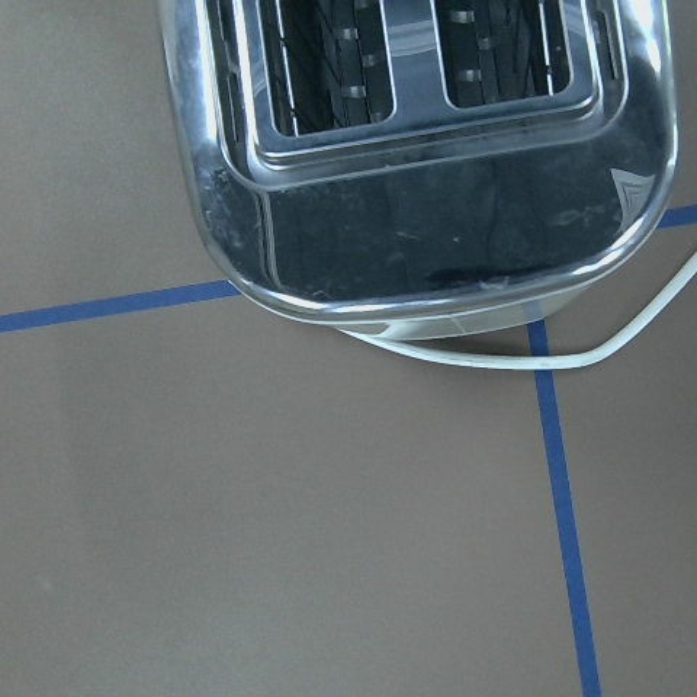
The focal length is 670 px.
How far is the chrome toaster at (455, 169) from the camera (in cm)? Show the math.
Physical span ≈ 14.6 cm
Endpoints: (186, 169), (673, 169)
Apparent span = 673 − 186 = 487 px
Distance from the camera = focal length × physical span ÷ apparent span = 670 × 14.6 ÷ 487 = 20.1 cm
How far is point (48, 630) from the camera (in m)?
0.40
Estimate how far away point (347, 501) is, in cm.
38.5
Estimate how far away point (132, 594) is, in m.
0.39
